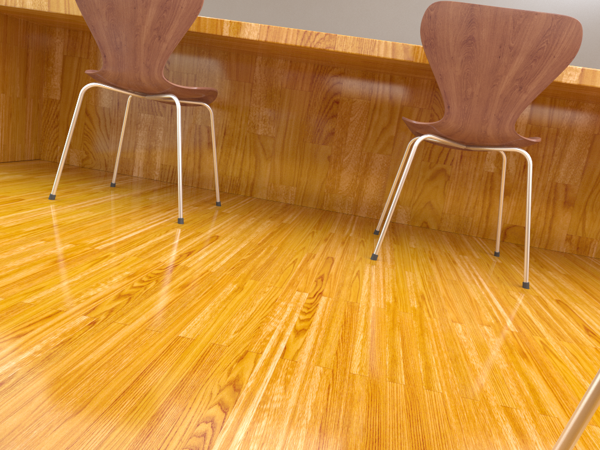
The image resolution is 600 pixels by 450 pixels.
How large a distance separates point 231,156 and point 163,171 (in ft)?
1.00

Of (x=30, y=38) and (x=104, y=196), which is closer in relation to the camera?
(x=104, y=196)

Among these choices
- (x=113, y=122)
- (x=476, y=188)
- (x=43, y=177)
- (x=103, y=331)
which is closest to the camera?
(x=103, y=331)

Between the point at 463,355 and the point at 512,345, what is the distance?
0.46 ft

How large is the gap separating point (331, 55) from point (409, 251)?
0.68 meters

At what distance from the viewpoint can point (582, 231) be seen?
197 centimetres

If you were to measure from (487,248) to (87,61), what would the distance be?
1752 millimetres

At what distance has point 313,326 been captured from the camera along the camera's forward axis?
35.7 inches

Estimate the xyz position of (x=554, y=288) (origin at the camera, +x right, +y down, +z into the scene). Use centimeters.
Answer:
(70, 17, 143)

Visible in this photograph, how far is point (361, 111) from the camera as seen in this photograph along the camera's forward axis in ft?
6.62

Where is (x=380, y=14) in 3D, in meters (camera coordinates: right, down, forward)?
(0.31, -0.80, 1.99)

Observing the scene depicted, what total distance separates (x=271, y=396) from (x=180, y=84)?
5.61 ft

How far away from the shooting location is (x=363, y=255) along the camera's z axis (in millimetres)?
1463

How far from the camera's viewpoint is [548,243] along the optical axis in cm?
200

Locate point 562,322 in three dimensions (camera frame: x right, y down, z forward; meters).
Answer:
(0.58, 0.21, 1.14)

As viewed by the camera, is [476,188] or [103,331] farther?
[476,188]

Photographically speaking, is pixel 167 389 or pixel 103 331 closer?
pixel 167 389

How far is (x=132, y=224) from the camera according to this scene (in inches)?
55.5

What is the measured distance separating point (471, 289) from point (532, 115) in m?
0.96

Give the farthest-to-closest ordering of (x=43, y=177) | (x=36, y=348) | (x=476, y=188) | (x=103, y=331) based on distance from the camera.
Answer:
(x=476, y=188), (x=43, y=177), (x=103, y=331), (x=36, y=348)

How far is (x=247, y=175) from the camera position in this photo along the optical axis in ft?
7.00

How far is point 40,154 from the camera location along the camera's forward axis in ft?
7.42

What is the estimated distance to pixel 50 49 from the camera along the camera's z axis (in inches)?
85.5
